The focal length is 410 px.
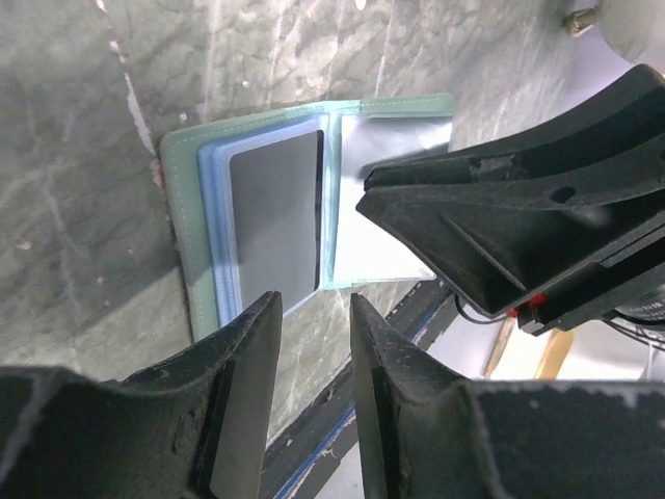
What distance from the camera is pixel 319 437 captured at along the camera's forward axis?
0.304 metres

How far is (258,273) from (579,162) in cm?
14.5

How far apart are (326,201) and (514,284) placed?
0.093m

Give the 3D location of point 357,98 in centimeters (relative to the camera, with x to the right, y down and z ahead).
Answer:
(1.3, -7.8, 20.6)

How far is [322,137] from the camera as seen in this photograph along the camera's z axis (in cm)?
18.2

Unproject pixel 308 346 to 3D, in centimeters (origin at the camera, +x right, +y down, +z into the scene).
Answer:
(-1.5, 5.8, 25.2)

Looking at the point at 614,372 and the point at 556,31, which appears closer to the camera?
the point at 556,31

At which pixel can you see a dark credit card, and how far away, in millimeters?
(275,224), 175 millimeters

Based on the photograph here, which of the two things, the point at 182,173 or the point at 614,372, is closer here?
the point at 182,173

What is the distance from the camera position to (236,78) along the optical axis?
0.484 feet

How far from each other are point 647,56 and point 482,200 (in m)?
0.388

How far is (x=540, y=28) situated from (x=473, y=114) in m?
0.147

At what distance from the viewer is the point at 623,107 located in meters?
0.153

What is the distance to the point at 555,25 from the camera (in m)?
0.421

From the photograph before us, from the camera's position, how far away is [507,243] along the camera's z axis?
17.0cm

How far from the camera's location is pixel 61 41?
0.340 feet

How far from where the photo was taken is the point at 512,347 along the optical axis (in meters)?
0.903

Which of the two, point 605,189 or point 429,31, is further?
point 429,31
